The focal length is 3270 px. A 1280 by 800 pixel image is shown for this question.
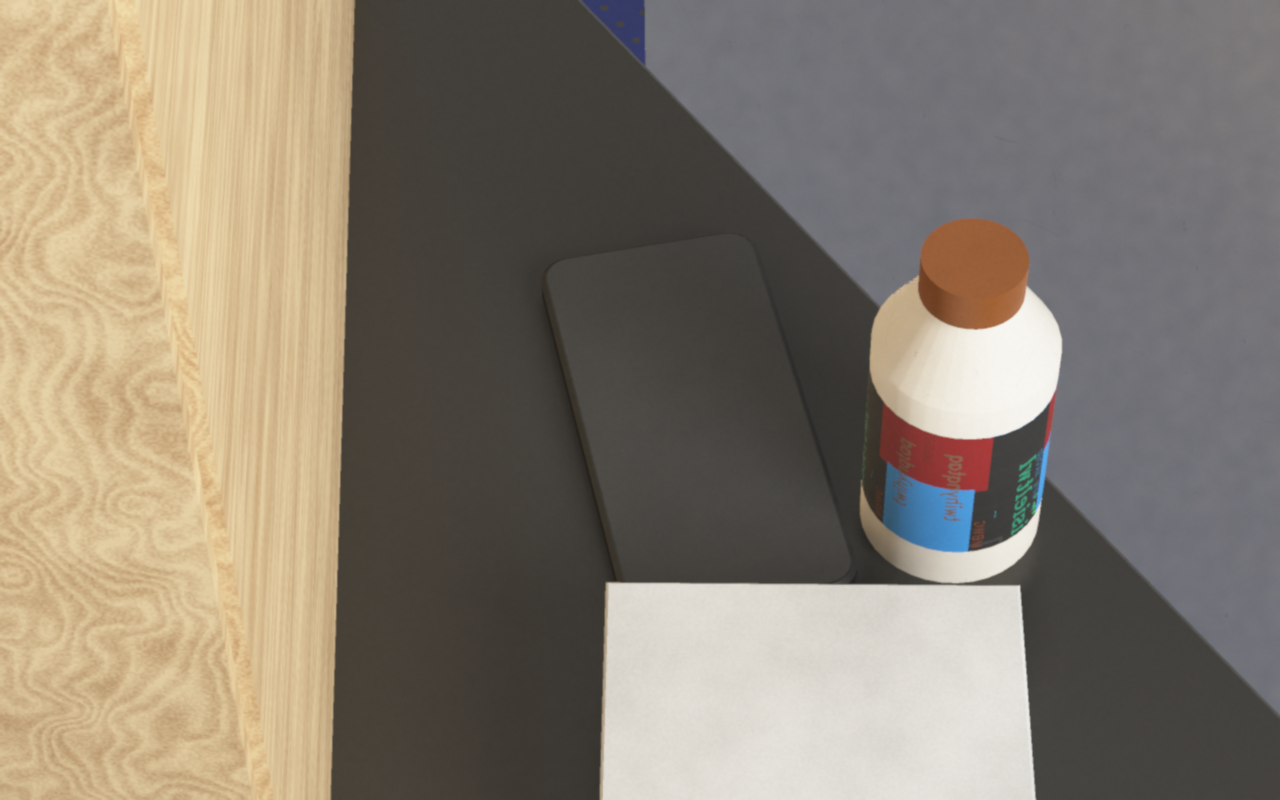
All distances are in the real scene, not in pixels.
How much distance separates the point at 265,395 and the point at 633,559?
215 mm

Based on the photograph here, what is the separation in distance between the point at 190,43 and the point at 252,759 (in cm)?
18.5

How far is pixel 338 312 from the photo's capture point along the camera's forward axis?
1.015 m

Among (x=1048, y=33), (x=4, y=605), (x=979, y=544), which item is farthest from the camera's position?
(x=1048, y=33)

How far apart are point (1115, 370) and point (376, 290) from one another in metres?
0.556

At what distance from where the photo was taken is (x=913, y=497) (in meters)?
0.946

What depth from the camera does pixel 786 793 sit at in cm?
87.3

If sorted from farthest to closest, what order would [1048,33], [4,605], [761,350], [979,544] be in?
[1048,33], [761,350], [979,544], [4,605]

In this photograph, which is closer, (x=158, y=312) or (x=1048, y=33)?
(x=158, y=312)

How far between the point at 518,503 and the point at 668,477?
46mm

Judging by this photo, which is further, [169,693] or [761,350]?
[761,350]

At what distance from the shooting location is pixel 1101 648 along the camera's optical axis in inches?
37.62

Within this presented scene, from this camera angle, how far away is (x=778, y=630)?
35.72 inches

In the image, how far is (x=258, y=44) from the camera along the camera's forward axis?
2.589 feet

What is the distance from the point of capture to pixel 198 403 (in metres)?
0.655

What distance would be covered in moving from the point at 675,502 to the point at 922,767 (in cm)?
14.0

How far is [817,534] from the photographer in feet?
3.192

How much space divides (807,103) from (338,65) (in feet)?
2.093

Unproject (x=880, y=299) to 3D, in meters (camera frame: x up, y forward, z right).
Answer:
(0.052, 1.689, 0.124)

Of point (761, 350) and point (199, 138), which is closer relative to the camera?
point (199, 138)

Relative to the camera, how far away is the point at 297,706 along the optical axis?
0.834m

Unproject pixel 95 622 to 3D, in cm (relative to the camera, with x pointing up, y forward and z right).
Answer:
(-4.8, 69.8, -11.6)

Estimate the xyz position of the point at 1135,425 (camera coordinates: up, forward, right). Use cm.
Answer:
(-1.2, 152.0, 23.1)
